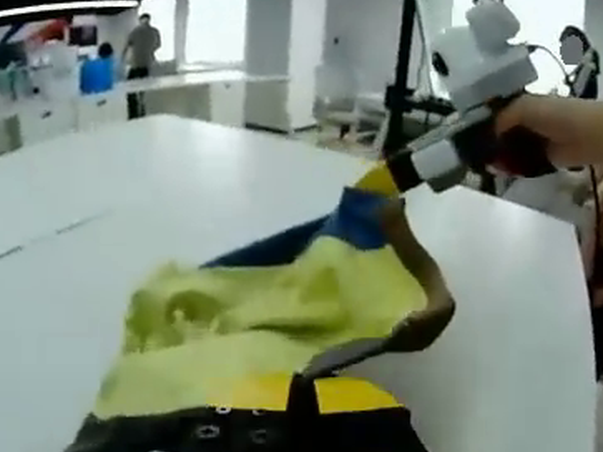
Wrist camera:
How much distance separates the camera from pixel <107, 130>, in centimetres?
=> 87.5 cm
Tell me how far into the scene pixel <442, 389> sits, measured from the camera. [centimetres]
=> 21.1 cm
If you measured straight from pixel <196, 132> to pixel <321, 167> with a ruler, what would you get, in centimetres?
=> 39.9 cm
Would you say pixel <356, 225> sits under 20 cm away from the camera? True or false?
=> false
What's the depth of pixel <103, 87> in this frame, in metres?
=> 2.092 m
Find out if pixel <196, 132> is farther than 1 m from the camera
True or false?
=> false
